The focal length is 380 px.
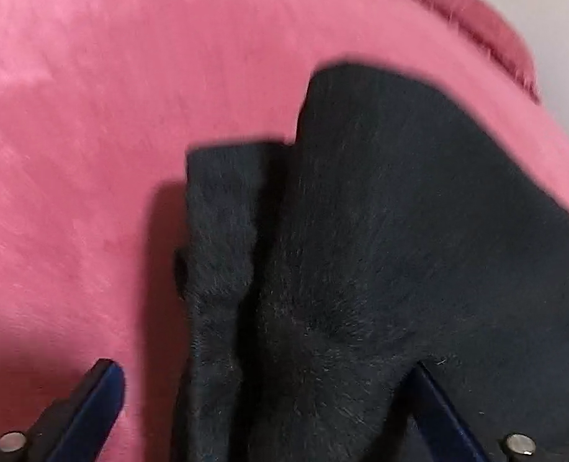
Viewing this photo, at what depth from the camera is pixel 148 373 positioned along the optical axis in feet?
0.543

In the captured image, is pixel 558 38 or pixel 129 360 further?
pixel 558 38

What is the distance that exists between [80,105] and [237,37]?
0.194 metres

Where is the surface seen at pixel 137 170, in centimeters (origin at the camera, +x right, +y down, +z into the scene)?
(-9.2, -3.8, 22.3)

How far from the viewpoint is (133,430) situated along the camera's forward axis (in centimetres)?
14.8

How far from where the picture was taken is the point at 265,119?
0.302m

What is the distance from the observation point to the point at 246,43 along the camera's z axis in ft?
1.176

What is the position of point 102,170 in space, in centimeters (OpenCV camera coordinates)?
(-11.1, -3.9, 21.3)

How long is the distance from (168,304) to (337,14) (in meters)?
0.532

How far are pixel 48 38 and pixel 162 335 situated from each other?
27.3cm

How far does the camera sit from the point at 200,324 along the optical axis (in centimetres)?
13.0

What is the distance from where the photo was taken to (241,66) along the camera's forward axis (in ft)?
1.086

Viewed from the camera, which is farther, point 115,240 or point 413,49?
point 413,49

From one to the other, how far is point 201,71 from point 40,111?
143 mm

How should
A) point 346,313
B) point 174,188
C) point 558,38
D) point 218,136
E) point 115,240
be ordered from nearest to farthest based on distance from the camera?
point 346,313, point 115,240, point 174,188, point 218,136, point 558,38

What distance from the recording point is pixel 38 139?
0.665 ft

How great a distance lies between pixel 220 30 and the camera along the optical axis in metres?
0.354

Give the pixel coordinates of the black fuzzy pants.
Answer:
[393,288]

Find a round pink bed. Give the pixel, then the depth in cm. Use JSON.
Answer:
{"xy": [20, 195], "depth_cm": 18.0}
